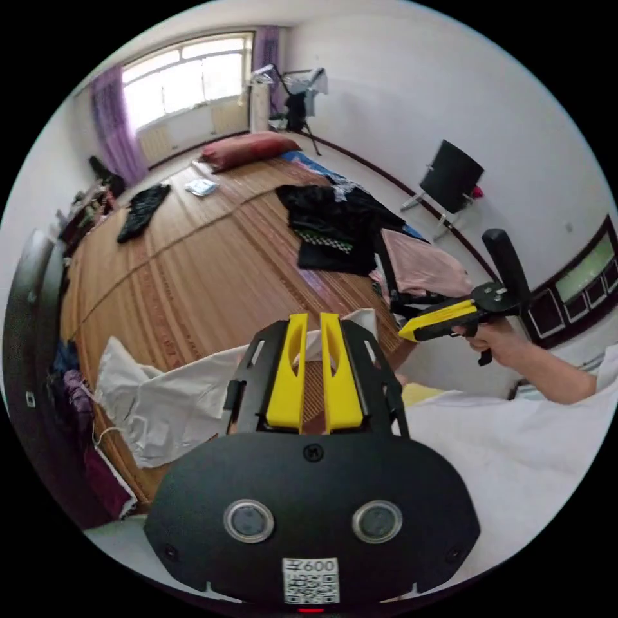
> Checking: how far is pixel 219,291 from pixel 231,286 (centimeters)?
4.7 cm
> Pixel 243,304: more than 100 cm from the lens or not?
nope
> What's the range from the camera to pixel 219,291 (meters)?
0.608 m
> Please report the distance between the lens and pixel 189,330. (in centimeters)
54.7 cm
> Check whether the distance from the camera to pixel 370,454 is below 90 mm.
yep
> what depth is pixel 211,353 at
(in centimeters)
53.5 cm
